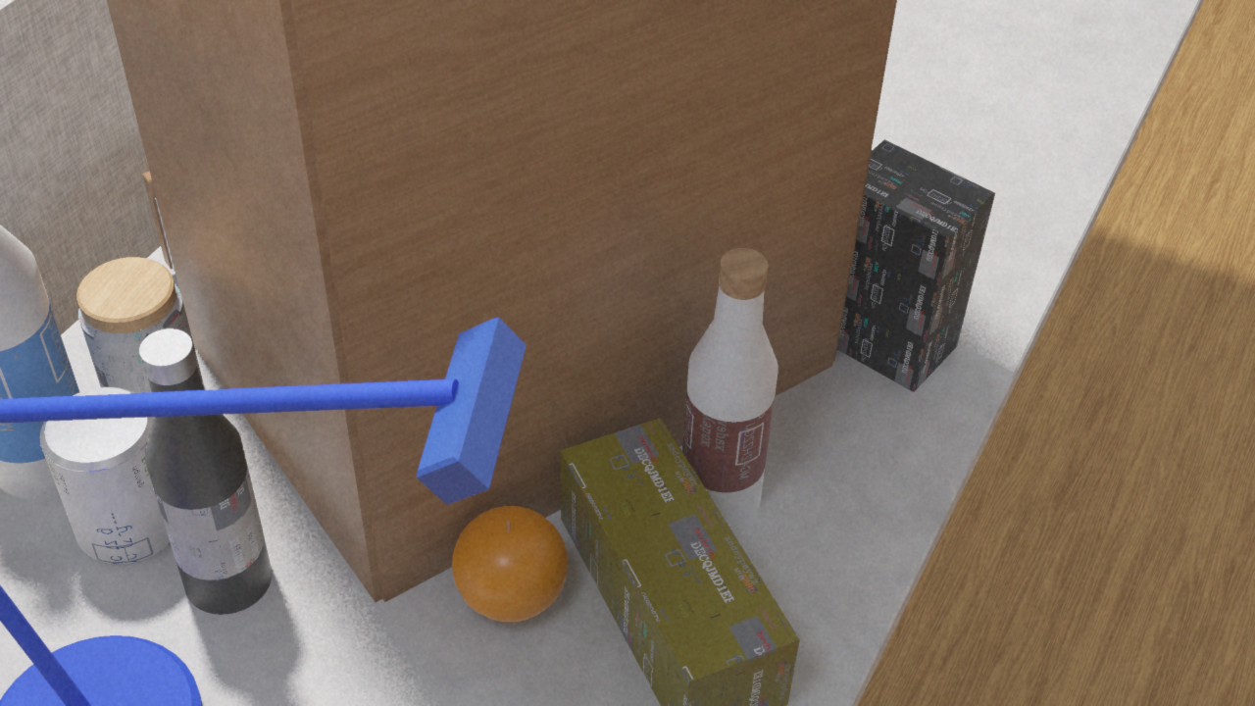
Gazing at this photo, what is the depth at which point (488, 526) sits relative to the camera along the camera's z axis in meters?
1.04

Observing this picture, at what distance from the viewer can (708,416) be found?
1.05 meters

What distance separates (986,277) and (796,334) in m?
0.23

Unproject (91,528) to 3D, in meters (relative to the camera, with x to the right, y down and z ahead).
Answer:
(-0.363, 0.119, 1.061)

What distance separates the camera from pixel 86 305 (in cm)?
110.4

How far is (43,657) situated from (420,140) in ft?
1.29

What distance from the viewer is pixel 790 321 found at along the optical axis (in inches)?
45.86

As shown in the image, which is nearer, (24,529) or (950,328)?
(24,529)

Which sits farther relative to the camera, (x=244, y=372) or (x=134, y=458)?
(x=244, y=372)

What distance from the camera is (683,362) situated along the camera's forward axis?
111.4cm

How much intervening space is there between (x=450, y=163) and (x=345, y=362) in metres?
0.14

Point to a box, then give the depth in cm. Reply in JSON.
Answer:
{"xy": [912, 265], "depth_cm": 114.8}

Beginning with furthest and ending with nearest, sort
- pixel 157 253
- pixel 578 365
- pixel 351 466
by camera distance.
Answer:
pixel 157 253 > pixel 578 365 > pixel 351 466

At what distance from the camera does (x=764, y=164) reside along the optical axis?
1.02 metres

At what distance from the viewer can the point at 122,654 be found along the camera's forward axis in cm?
102.3

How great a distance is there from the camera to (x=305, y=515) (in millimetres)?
1129

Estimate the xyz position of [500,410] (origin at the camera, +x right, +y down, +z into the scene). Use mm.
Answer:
(-58, 26, 719)

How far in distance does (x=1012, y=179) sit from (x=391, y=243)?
0.73 m
